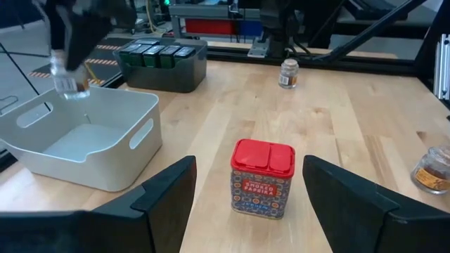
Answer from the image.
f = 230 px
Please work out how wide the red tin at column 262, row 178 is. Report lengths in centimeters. Around 6.3 centimeters across.
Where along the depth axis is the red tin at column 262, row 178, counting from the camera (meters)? 0.234 meters.
